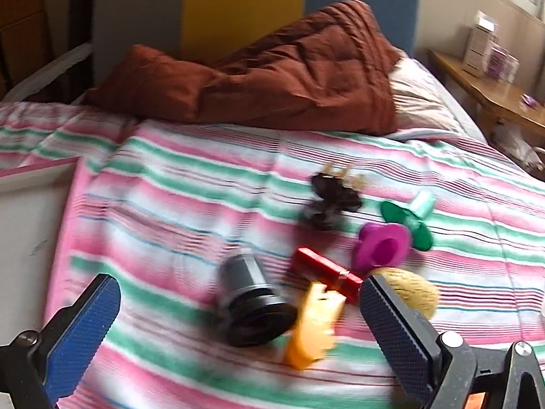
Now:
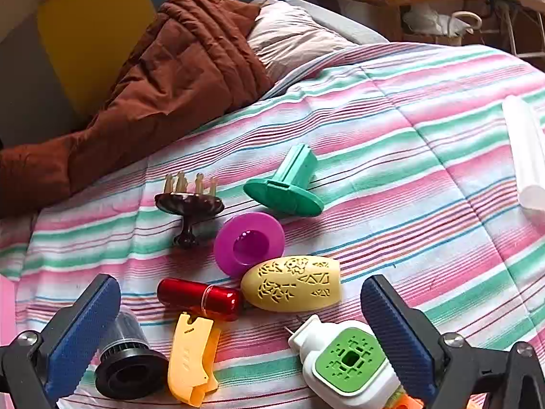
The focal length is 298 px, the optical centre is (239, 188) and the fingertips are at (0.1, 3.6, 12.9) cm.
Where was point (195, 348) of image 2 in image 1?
[327, 317]
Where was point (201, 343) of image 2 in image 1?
[332, 314]
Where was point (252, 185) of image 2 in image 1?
[387, 205]
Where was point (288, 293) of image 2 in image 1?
[407, 297]
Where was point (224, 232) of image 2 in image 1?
[370, 231]
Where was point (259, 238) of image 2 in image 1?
[391, 248]
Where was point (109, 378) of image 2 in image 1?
[242, 320]
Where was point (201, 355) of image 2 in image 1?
[331, 324]
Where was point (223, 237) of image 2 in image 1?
[368, 235]
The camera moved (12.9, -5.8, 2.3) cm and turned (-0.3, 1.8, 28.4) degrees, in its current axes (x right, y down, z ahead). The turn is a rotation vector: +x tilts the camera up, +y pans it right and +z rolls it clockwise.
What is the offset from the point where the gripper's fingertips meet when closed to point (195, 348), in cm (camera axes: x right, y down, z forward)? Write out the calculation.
Same point in image 1: (327, 317)
Lens distortion: too large to triangulate
Depth ≈ 18.6 cm
Right of the camera ≈ -3.1 cm
Down from the camera ≈ 11.3 cm
Offset = (right, down, depth) - fingertips = (-3.1, 11.3, 18.6) - (0.1, 3.6, 12.9) = (-3.2, 7.7, 5.7) cm
Between the fingers? no
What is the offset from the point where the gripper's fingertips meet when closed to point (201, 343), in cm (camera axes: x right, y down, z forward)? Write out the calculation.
Same point in image 1: (332, 314)
Lens distortion: too large to triangulate
Depth ≈ 18.8 cm
Right of the camera ≈ -2.7 cm
Down from the camera ≈ 10.9 cm
Offset = (right, down, depth) - fingertips = (-2.7, 10.9, 18.8) - (0.1, 3.6, 12.9) = (-2.8, 7.3, 5.9) cm
Between the fingers? no
